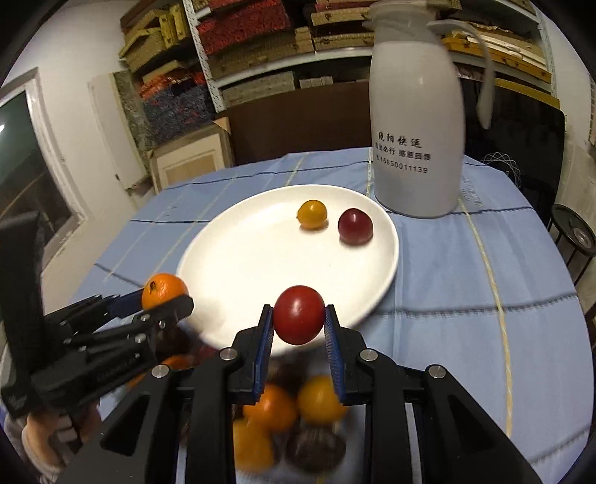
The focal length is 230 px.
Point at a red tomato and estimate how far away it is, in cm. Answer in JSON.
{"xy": [298, 309], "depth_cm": 10.8}
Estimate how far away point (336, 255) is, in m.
0.259
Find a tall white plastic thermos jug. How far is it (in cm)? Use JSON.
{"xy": [417, 101], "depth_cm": 19.1}
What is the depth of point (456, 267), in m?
0.213
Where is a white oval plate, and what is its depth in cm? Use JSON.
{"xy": [253, 251], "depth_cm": 29.6}
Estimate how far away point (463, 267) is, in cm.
21.0
